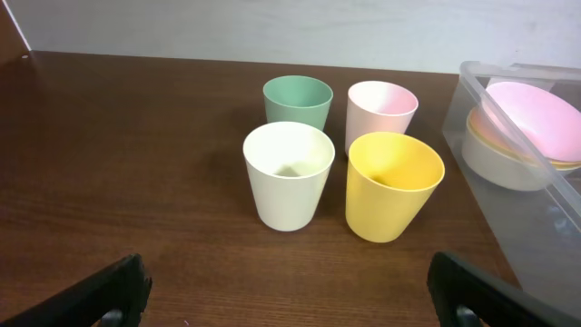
> Tap the yellow plastic cup near (396, 166) on its side farthest from the green cup near (297, 94). Does it scoot right or left as the camera sees it?
left
> Name the side of the green cup near (297, 94) where the yellow plastic cup near (396, 166) isn't, right or left.
left
> Where should a robot be, left or right of the pink plastic cup near (382, 104), to push it away from the side edge of the picture it's nearest?
right
> Hand placement for shoving the pink plastic cup near (382, 104) away from the gripper: right or left side of it, from the camera's view?
left
